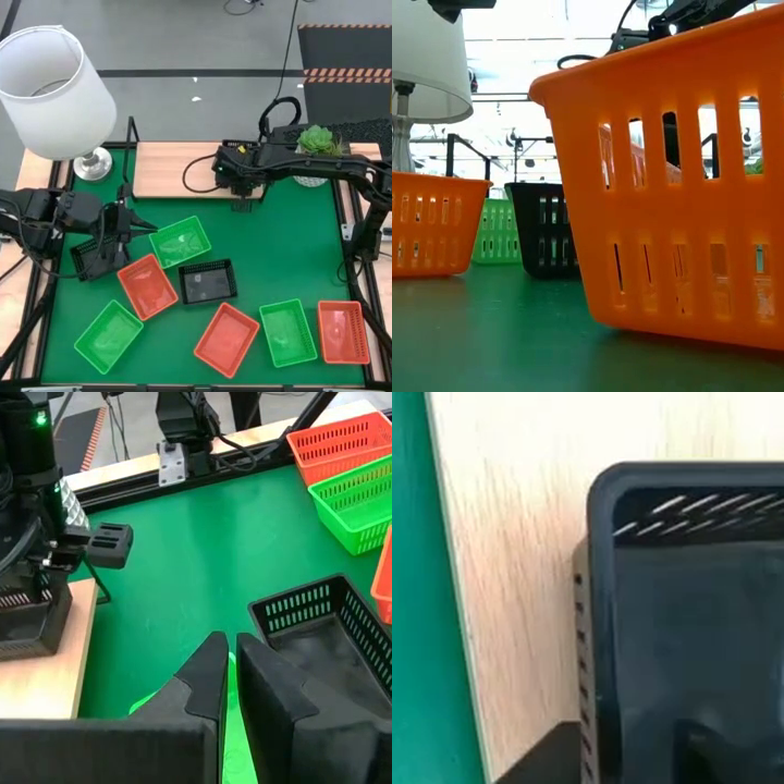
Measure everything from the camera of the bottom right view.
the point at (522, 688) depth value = 0.15m
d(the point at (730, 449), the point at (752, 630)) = 0.06m
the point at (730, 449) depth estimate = 0.17m
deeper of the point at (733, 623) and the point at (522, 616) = the point at (733, 623)
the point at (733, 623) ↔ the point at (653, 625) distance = 0.03m
